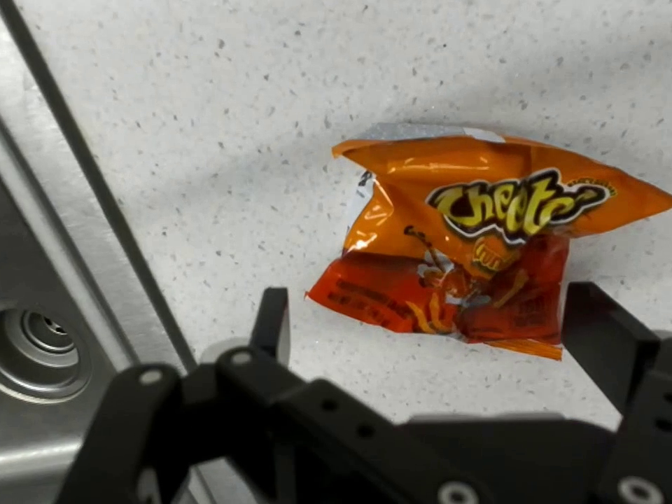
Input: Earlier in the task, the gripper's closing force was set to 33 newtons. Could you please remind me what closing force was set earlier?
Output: 33 newtons
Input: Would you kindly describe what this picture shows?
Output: A crumpled Cheetos bag lies on a pale speckled counter beside a metal sink, with black gripper fingers reaching in from the bottom edge.
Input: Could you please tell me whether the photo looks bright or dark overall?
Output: Fairly bright overall
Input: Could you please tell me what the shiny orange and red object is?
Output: It is a bag of Cheetos.
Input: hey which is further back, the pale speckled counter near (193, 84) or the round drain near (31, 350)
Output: round drain
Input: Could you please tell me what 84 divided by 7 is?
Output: 84 divided by 7 is 12.
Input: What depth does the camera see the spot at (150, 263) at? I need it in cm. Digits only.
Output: 25.2
